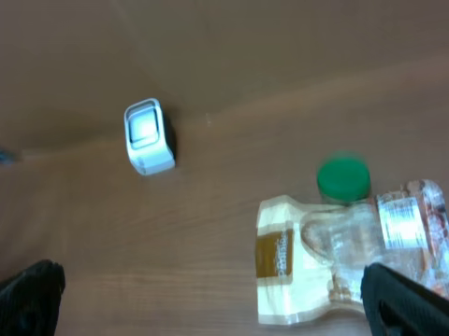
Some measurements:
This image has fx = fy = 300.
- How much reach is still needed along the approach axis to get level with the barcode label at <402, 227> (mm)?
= 205
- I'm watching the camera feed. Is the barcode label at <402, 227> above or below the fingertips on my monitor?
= above
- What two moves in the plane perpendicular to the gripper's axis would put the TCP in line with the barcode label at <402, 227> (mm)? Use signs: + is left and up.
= (-202, -128)
